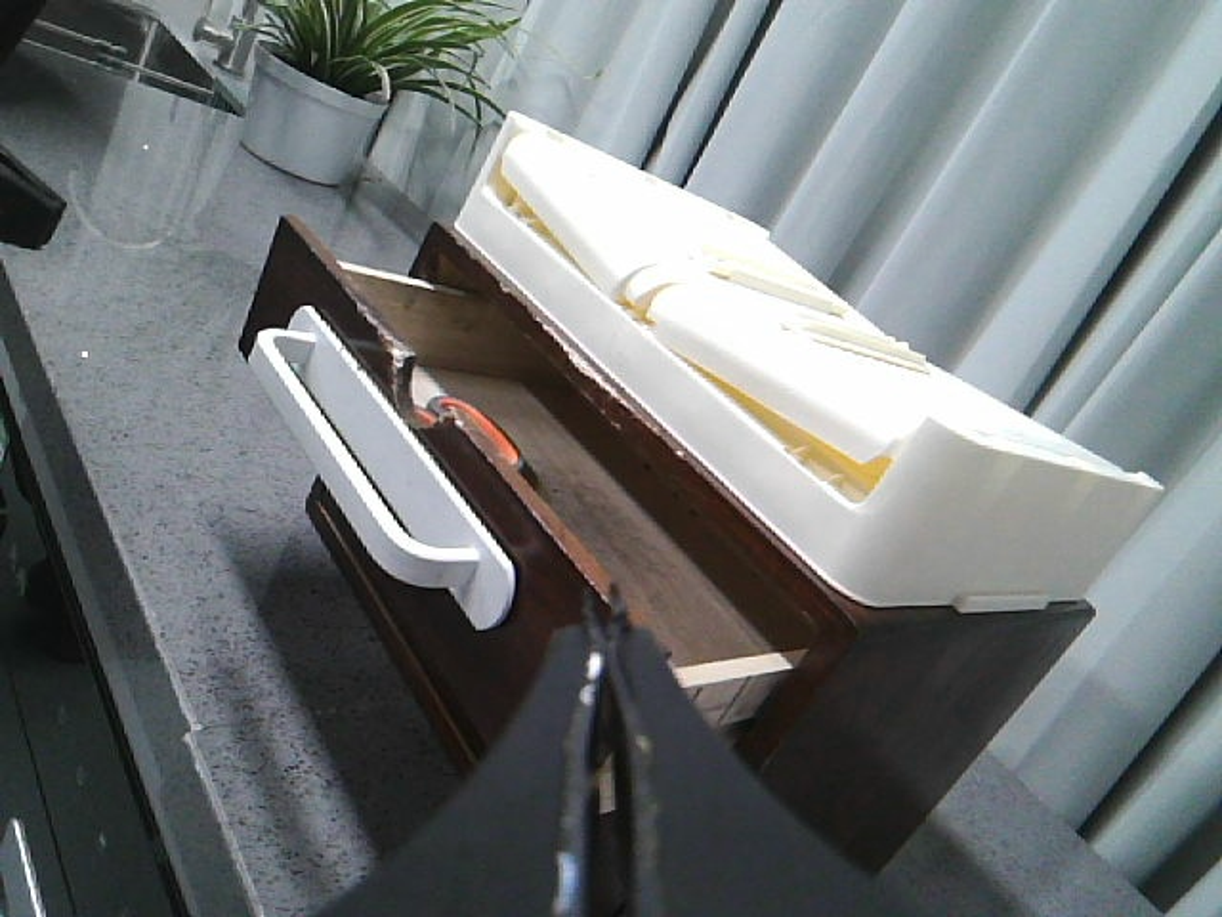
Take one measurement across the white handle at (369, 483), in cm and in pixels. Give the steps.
Physical span ≈ 4.0 cm
Endpoints: (340, 506), (421, 445)
Apparent span = sqrt((421 - 340)^2 + (506 - 445)^2) = 101 px
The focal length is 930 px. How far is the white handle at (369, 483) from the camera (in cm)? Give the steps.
Distance from the camera = focal length * physical span / apparent span = 930 * 4.0 / 101 = 36.8 cm
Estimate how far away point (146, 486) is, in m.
0.544
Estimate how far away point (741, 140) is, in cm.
103.0
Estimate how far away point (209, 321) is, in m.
0.756
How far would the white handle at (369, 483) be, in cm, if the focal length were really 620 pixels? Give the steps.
Distance from the camera = focal length * physical span / apparent span = 620 * 4.0 / 101 = 24.6 cm
